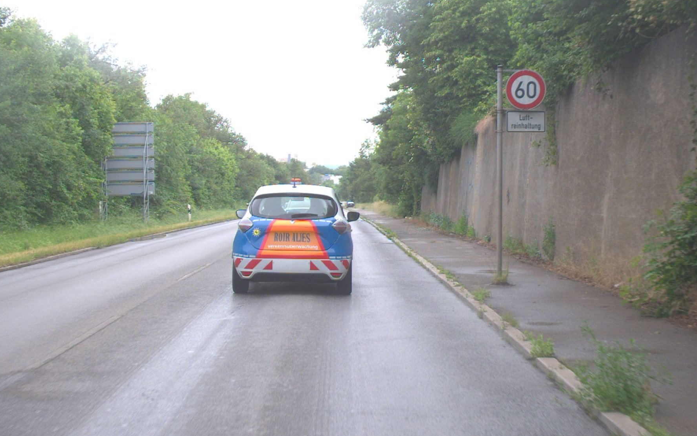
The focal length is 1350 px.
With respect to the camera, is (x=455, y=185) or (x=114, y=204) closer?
(x=455, y=185)

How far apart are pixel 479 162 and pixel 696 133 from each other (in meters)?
26.4

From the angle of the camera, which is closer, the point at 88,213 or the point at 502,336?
the point at 502,336

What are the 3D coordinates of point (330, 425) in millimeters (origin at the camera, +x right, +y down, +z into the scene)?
(-112, 1313, 8576)

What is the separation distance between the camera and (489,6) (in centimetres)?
4201

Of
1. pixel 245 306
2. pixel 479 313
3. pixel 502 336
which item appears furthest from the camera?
pixel 245 306

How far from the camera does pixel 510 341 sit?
44.1 feet

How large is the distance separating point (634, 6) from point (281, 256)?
5.72m

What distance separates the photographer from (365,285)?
2063 cm

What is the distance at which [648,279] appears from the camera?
17090 millimetres

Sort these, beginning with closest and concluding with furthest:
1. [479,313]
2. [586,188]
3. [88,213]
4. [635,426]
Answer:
1. [635,426]
2. [479,313]
3. [586,188]
4. [88,213]

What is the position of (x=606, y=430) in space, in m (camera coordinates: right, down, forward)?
(1.66, 1.35, 8.66)

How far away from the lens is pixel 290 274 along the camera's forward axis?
59.0 ft

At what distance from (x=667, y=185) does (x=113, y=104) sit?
45010 mm

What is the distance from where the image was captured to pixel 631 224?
1906 cm

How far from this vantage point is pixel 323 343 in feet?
43.3

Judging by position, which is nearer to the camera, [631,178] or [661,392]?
[661,392]

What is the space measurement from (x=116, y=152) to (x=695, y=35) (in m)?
47.2

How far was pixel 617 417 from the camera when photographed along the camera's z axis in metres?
8.74

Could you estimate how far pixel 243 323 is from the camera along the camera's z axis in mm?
14900

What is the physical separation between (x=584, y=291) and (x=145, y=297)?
19.5 ft

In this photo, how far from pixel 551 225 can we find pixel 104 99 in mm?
34522

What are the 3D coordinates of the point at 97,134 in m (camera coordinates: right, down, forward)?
(-10.58, -3.48, 56.73)
